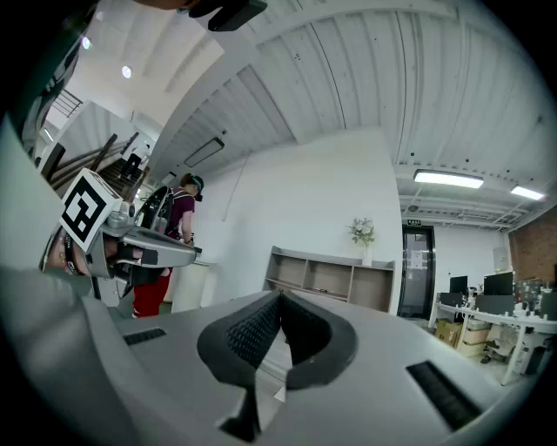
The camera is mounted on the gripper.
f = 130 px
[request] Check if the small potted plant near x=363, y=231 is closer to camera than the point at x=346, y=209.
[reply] Yes
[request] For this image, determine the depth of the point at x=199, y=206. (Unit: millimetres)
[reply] Approx. 2642 millimetres
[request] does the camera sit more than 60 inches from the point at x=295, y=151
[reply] Yes
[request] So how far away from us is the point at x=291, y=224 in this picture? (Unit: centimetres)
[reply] Approx. 136.1 centimetres
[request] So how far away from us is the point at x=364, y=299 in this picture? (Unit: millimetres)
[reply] Approx. 787 millimetres
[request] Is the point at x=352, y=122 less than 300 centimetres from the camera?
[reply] Yes
